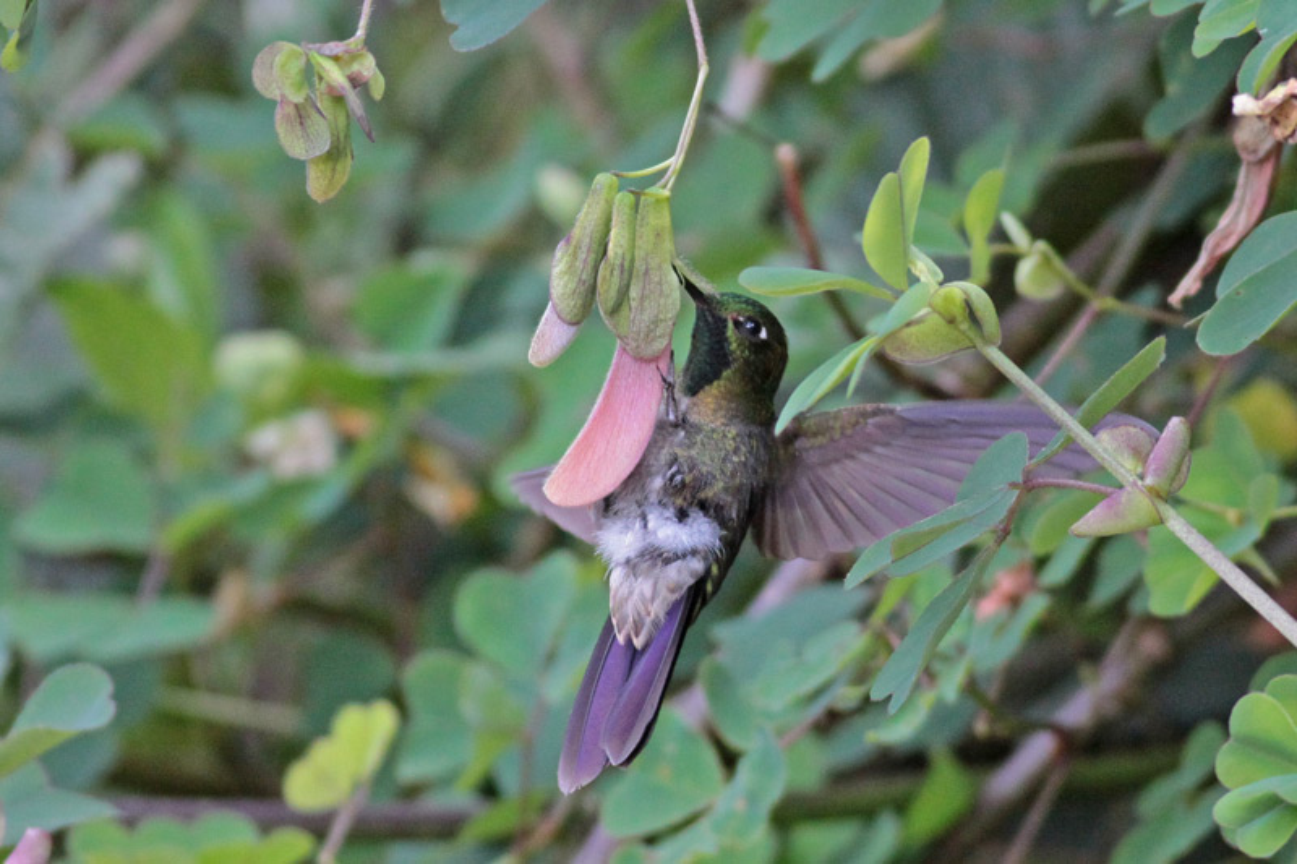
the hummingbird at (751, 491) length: 4 inches
